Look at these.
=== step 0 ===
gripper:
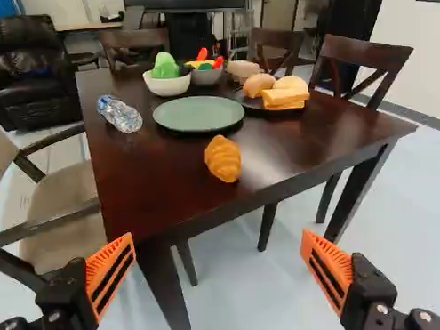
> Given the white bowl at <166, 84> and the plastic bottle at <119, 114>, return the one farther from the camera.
the white bowl
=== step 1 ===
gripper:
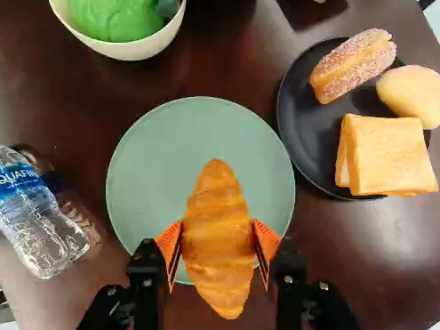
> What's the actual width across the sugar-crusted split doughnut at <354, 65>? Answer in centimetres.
5.9 cm
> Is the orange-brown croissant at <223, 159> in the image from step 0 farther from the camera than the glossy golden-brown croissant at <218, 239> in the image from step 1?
yes
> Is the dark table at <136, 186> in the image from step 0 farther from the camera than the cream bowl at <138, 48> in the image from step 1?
yes
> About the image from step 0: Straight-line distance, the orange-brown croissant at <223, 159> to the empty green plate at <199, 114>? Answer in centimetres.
29.5 cm
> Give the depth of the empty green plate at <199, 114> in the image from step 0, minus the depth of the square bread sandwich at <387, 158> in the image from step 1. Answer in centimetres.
32.3 cm
